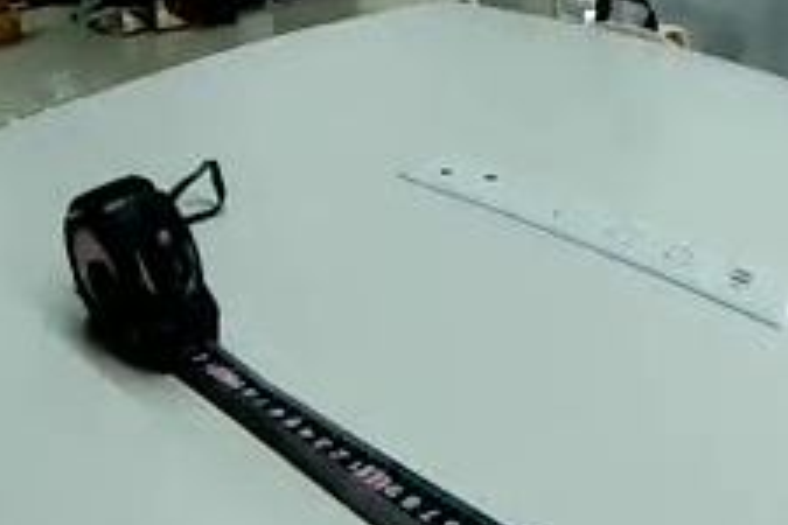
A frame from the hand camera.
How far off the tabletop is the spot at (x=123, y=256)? It's 0.06 meters up.
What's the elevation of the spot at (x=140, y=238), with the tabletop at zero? Its height is 0.07 meters.
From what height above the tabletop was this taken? It's 0.23 meters up.
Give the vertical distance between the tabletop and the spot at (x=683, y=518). Its height is 0.00 meters.
